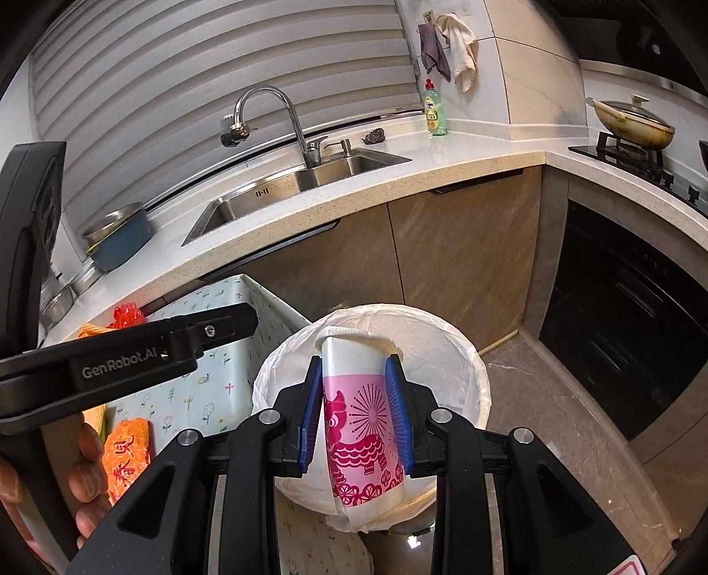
### What is the direct line distance between the spot at pixel 380,116 and the spot at pixel 224,100? Report lengths in mm.
624

### What is the direct line distance between the spot at pixel 466,140 and the spot at pixel 203,335? Report lengths in mm.
882

### What is the direct line distance between the spot at pixel 260,351 and the spot at pixel 211,404? Report lengths in mm.
128

### Which is farther away in this picture, the spot at pixel 203,335 or the spot at pixel 224,100?
spot at pixel 224,100

### How far away does the spot at pixel 334,208 sit from the point where this was shot? Report lengths in mm.
481

### Distance of the spot at pixel 380,116 from the lens? Report lengths in mm.
946

### I want to know how far the spot at pixel 211,404 is from the camera. Report lengths in mm.
255

### Would you say the spot at pixel 260,351 lies more than 600 mm from where the camera is? Yes or no?
No

